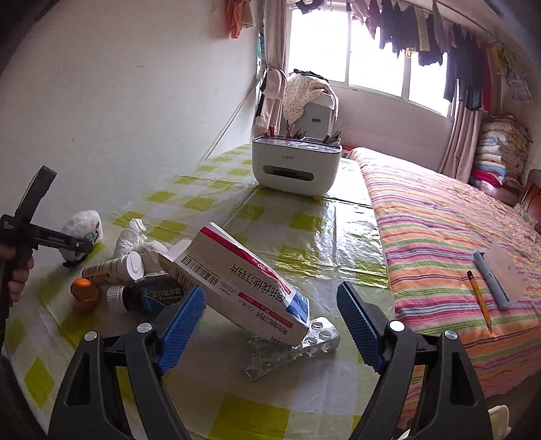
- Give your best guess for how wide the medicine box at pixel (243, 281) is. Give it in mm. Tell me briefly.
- The medicine box at pixel (243, 281) has a width of 58 millimetres.
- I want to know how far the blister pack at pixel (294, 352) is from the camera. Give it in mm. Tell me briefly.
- From the viewpoint of this photo, the blister pack at pixel (294, 352) is 161 millimetres away.
